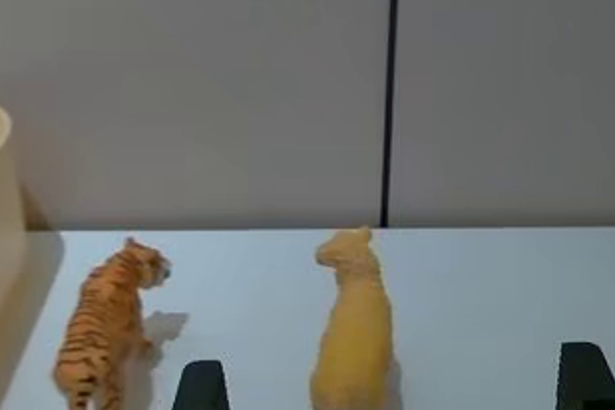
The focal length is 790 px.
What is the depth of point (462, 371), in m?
0.354
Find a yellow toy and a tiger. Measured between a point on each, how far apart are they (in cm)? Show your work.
Yellow toy: pixel (355, 349), depth: about 28.7 cm
Tiger: pixel (108, 329), depth: about 30.0 cm
Offset in the image plane: about 9.5 cm
Depth offset = 30.0 - 28.7 = 1.3 cm
Distance = sqrt(offset in the image plane^2 + depth offset^2) = sqrt(9.5^2 + 1.3^2) = 9.6 cm
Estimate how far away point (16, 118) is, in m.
0.396
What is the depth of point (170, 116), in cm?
39.9
